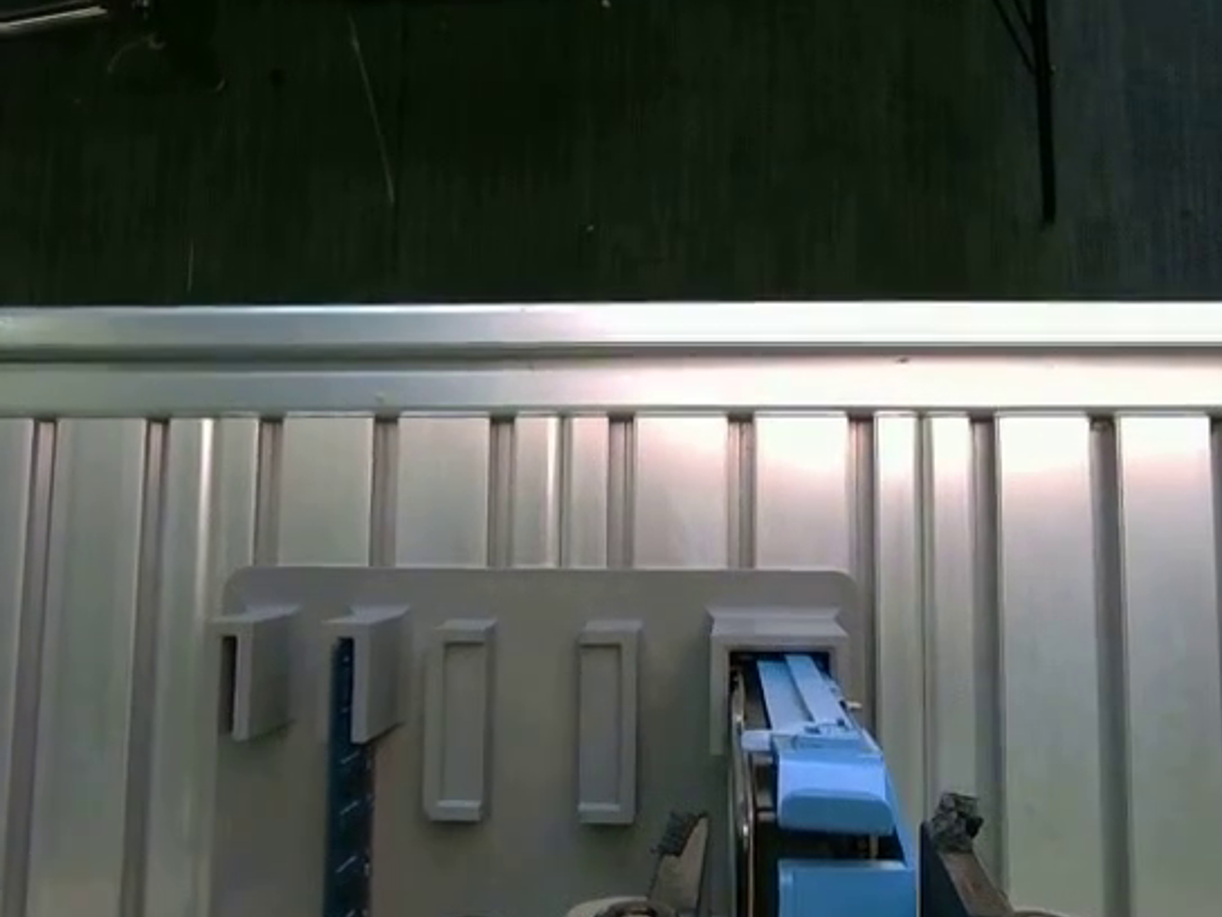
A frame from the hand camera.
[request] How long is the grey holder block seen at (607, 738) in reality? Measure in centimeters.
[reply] It comes to about 6 cm.
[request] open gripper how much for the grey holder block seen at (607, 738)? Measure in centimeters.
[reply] I'd estimate 2 cm.
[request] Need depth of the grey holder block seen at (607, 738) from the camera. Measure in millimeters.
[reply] That's 272 mm.
